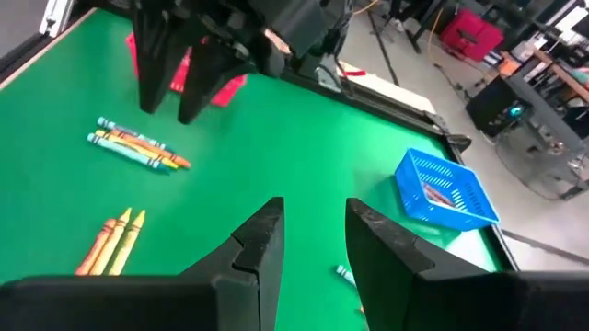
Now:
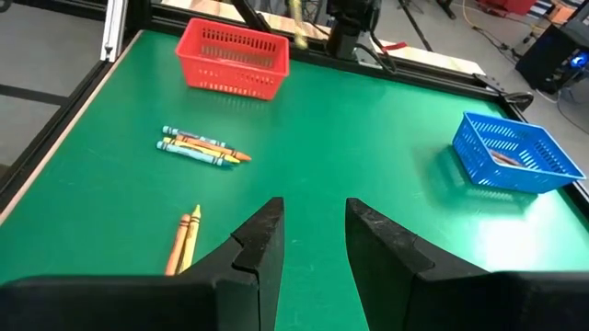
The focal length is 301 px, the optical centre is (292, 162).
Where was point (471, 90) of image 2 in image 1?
[419, 126]
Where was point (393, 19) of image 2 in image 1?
[365, 42]
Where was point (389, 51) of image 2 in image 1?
[350, 77]
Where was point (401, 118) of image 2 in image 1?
[351, 143]
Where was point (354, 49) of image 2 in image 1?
[317, 68]
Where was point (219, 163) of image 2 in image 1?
[155, 166]
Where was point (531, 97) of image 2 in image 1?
[469, 141]
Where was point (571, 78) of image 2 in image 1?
[509, 126]
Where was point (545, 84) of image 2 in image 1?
[487, 126]
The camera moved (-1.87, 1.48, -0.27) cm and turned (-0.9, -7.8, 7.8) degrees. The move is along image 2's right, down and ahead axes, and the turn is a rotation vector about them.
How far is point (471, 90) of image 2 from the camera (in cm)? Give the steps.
In image 1: (419, 126)
Lens distortion: small
Corrected for the turn = (419, 126) rotated by (0.9, 7.8, -7.8) degrees = (464, 97)
Parallax in x = 464 - 471 = -7 px, too small to triangulate
Depth ≈ 61.1 cm
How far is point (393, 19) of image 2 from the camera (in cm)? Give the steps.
In image 1: (365, 42)
Lens distortion: small
Corrected for the turn = (365, 42) rotated by (0.9, 7.8, -7.8) degrees = (392, 19)
Parallax in x = 392 - 393 = -1 px, too small to triangulate
Depth ≈ 334.1 cm
